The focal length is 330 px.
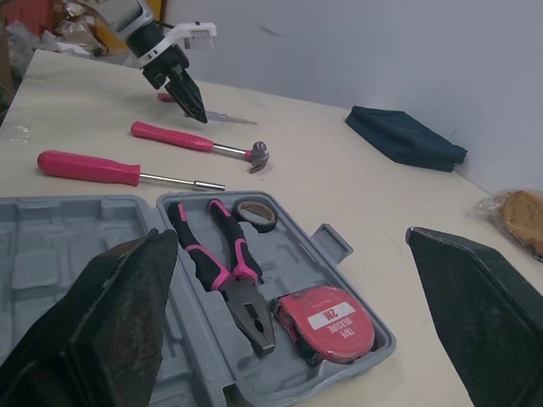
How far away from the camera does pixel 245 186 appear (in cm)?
40.8

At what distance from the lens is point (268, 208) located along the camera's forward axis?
0.342m

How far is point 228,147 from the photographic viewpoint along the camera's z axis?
0.463 meters

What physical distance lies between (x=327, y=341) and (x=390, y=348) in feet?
0.167

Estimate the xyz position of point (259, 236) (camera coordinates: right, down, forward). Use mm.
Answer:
(-12, 28, 305)

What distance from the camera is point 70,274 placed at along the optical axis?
211 millimetres

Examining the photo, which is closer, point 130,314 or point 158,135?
point 130,314

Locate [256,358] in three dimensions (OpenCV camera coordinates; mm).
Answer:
(-10, 91, 203)

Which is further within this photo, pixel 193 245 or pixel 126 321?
pixel 193 245

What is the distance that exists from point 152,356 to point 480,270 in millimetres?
73

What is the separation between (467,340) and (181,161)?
380mm

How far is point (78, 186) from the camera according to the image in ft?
1.029

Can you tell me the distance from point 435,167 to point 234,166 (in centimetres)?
49.0

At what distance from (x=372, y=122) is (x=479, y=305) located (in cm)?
73.7

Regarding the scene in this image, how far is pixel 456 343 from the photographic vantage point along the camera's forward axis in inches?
3.02

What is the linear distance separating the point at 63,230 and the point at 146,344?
8.37 inches

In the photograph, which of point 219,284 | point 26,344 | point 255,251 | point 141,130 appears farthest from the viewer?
point 141,130

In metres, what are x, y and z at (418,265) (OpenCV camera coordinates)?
(0.041, 0.017, 0.094)

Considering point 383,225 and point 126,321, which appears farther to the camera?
point 383,225

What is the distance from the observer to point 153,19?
0.432 metres

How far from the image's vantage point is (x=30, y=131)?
37.2 centimetres

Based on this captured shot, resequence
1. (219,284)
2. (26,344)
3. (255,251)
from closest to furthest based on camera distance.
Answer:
(26,344) → (219,284) → (255,251)

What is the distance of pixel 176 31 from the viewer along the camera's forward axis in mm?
451
